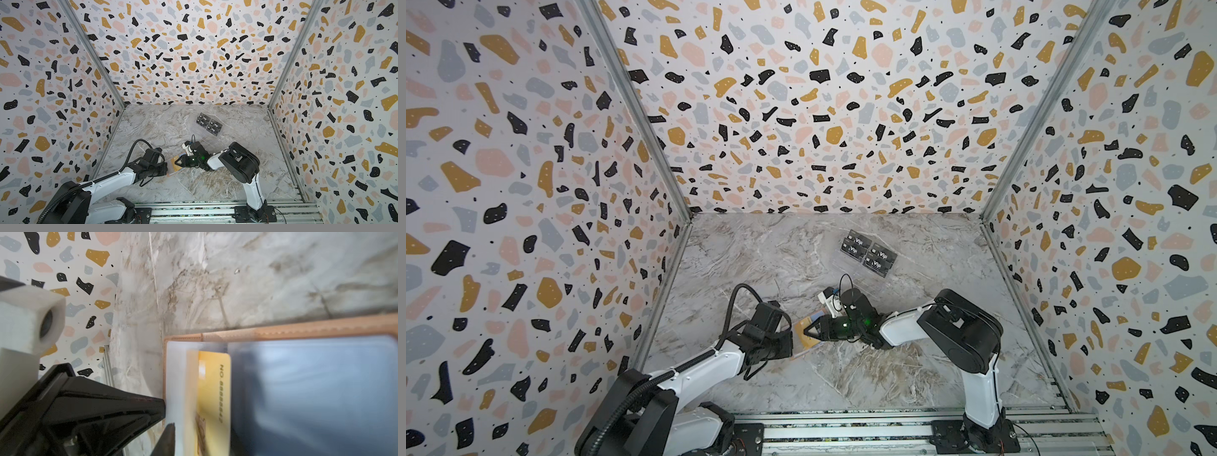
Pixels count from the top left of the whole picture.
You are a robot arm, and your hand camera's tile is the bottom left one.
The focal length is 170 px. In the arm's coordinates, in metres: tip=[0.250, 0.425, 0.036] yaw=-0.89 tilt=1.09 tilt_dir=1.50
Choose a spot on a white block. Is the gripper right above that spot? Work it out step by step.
White block: at (21, 323)
Where the gripper would land: (200, 432)
Error right in the image ≈ -0.026 m
Error up in the image ≈ 0.052 m
Image right, in the arm's axes = (cos(yaw), sin(yaw)) = (cos(-0.89), sin(-0.89)) = (0.629, -0.777)
Image up, in the arm's axes = (-sin(yaw), cos(yaw)) = (0.777, 0.629)
Move = error right * image right + error up * image up = -0.026 * (0.629, -0.777) + 0.052 * (0.777, 0.629) = (0.024, 0.053) m
New position = tip + move = (0.250, 0.425) + (0.024, 0.053) = (0.274, 0.478) m
Distance to move = sqrt(0.024^2 + 0.053^2) = 0.058 m
Lined up (within 0.02 m)? 0.058 >= 0.02, so no
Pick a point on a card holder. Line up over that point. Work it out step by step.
Card holder: at (324, 327)
Where the gripper would land: (200, 432)
Error right in the image ≈ 0.060 m
Error up in the image ≈ 0.048 m
Image right, in the arm's axes = (cos(yaw), sin(yaw)) = (cos(-0.89), sin(-0.89)) = (0.629, -0.777)
Image up, in the arm's axes = (-sin(yaw), cos(yaw)) = (0.777, 0.629)
Move = error right * image right + error up * image up = 0.060 * (0.629, -0.777) + 0.048 * (0.777, 0.629) = (0.075, -0.016) m
New position = tip + move = (0.250, 0.425) + (0.075, -0.016) = (0.325, 0.409) m
Distance to move = sqrt(0.075^2 + (-0.016)^2) = 0.077 m
Lined up to begin with (within 0.02 m)? 0.077 >= 0.02, so no
